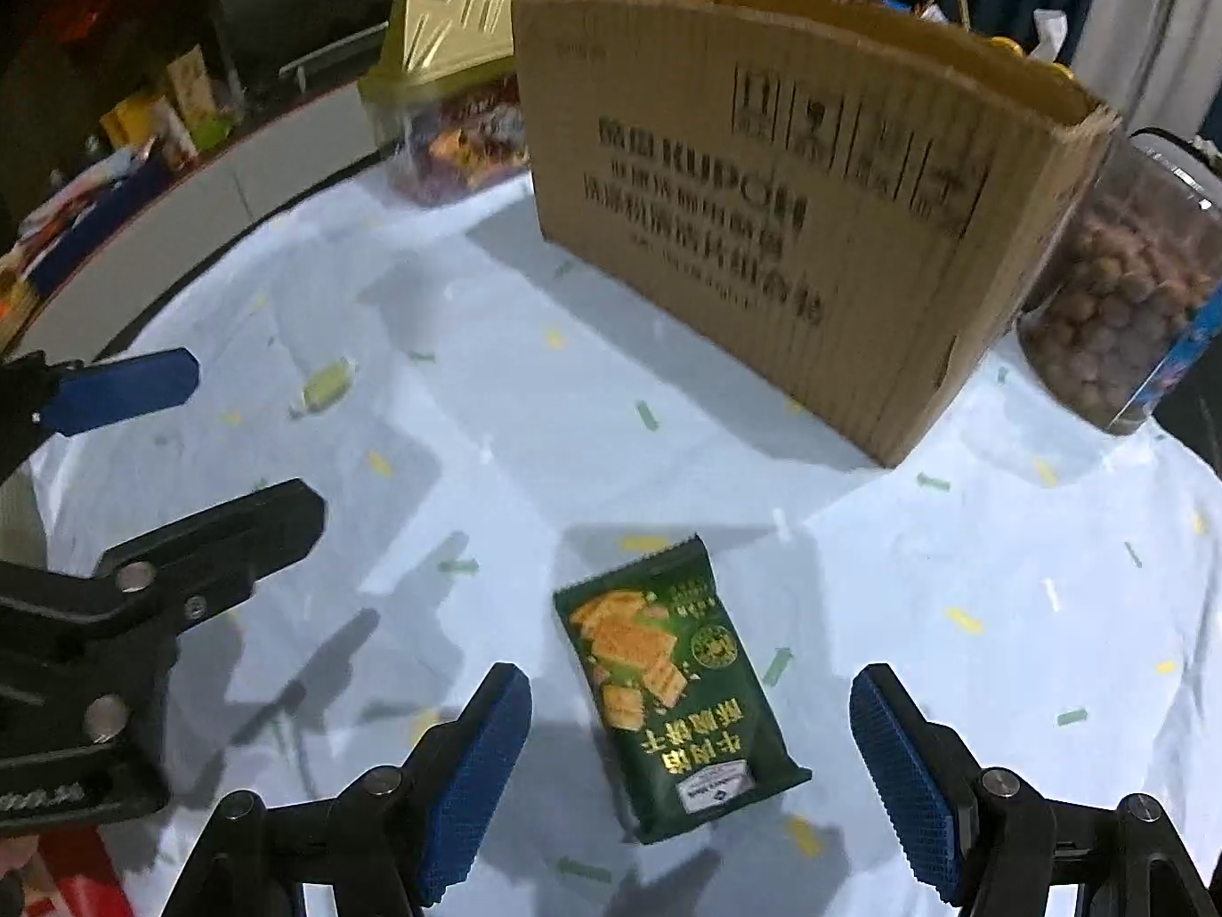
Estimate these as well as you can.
If the centre marker had to be moved to sit on the cardboard box at 828,179, should the marker go right or left?
Right
Which half, bottom or top, does the cardboard box at 828,179 occupy after the frame is given a three-quarter turn anticlockwise?
Bottom
